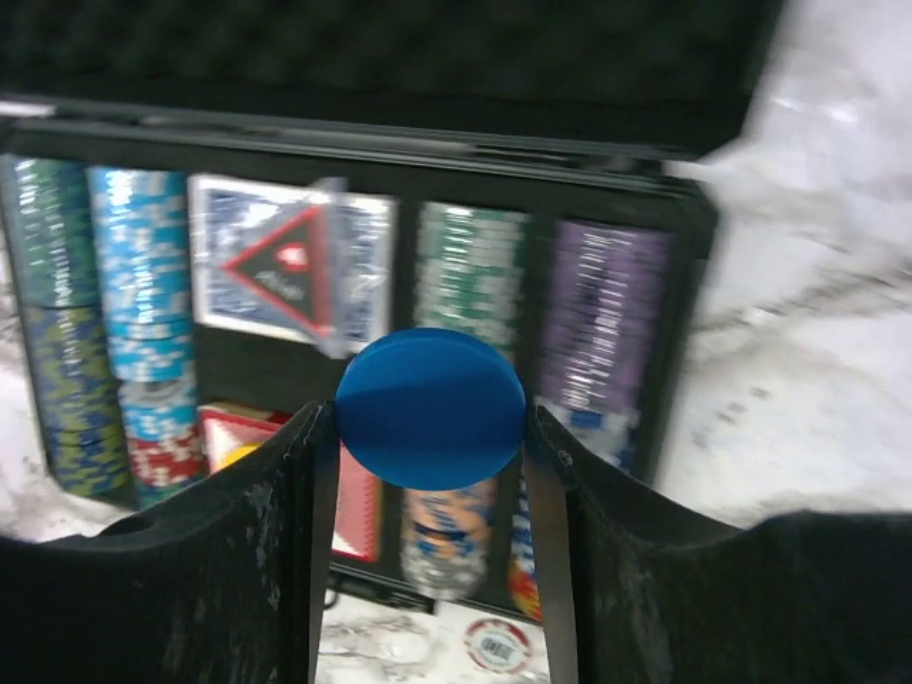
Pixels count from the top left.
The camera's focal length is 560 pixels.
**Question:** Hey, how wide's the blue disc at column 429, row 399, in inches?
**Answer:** I'd say 1.8in.

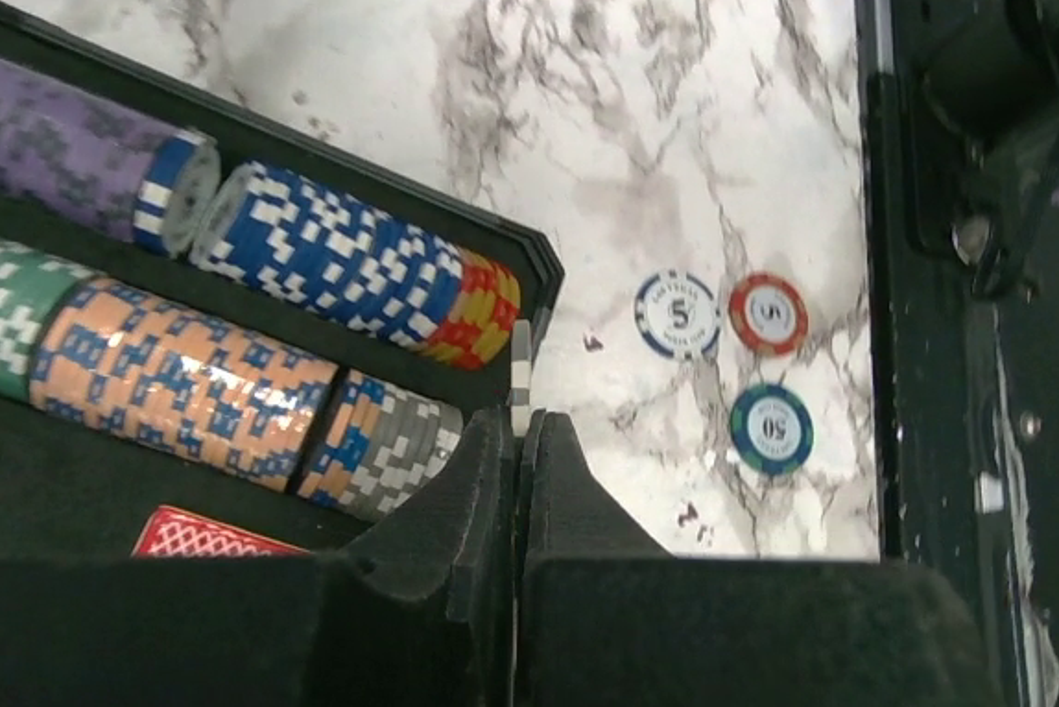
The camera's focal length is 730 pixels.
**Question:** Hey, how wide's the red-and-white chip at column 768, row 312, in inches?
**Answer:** I'd say 1.6in.

